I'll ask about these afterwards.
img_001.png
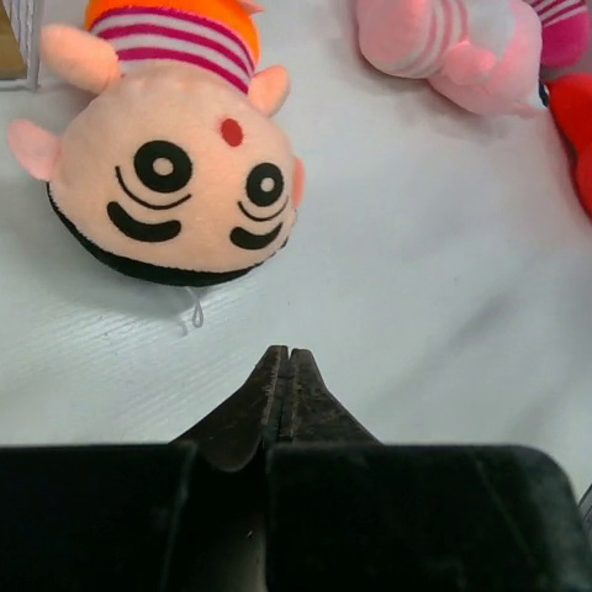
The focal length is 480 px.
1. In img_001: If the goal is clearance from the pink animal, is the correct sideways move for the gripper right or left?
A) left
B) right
A
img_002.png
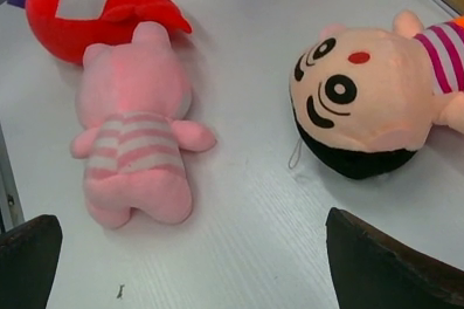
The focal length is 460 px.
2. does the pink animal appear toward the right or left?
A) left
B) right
A
